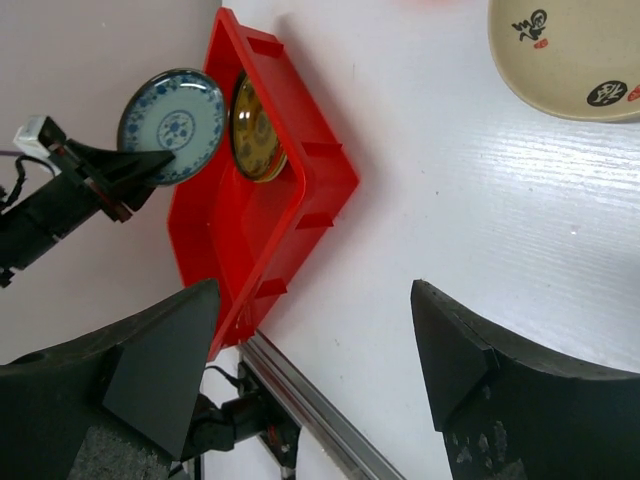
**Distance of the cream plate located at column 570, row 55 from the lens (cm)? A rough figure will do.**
23 centimetres or so.

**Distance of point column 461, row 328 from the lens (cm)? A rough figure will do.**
9 centimetres or so.

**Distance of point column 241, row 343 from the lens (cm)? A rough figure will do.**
68 centimetres or so.

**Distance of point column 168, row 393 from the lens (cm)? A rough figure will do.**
10 centimetres or so.

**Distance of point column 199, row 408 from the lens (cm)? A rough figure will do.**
55 centimetres or so.

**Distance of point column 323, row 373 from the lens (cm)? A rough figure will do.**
49 centimetres or so.

